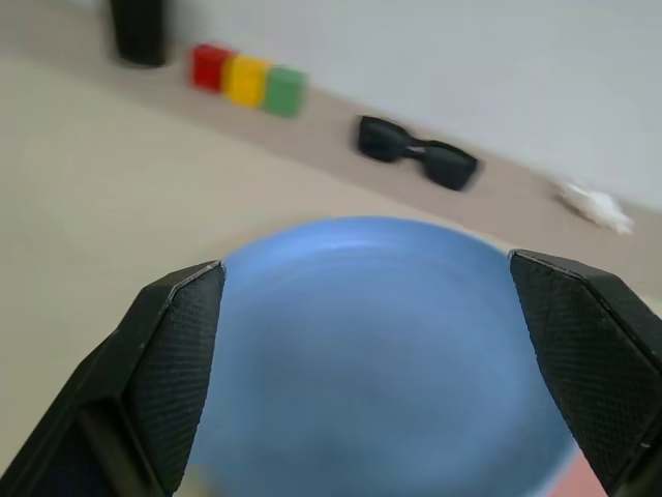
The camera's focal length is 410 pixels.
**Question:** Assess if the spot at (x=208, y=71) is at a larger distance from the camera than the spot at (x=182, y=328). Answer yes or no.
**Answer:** yes

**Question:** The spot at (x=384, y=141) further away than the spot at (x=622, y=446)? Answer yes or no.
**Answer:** yes

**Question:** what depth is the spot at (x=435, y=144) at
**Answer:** It's 44.6 cm away.

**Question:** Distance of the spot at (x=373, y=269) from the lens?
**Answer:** It's 27.6 cm away.

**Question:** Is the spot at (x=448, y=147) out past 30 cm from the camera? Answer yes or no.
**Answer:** yes

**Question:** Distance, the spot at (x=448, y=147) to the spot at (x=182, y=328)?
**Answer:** ~42.1 cm

